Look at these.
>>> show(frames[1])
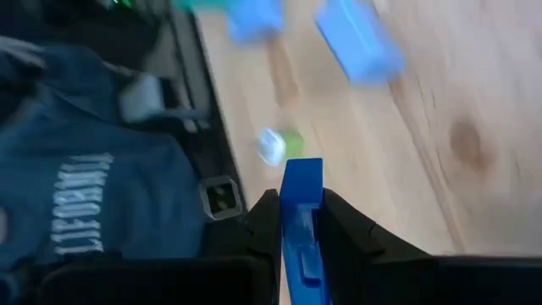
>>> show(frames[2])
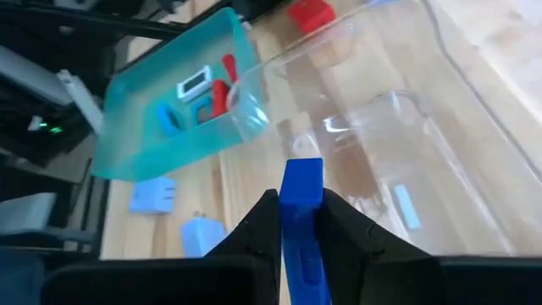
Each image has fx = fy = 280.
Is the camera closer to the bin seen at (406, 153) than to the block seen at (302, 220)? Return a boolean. False
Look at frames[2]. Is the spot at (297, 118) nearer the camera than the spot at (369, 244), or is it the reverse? spot at (369, 244)
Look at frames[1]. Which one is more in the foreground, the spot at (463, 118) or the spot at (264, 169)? spot at (463, 118)
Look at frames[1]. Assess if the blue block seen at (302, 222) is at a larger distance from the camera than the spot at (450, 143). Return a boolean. False
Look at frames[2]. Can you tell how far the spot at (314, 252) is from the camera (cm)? 10.0
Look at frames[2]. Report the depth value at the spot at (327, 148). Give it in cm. 30.0
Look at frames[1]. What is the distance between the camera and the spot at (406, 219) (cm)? 20.8
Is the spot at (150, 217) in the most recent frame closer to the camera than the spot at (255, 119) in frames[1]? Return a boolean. False
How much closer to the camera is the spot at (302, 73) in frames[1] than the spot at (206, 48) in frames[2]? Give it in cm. 17.4
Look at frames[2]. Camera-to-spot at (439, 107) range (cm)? 26.0
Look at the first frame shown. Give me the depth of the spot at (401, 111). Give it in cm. 20.2
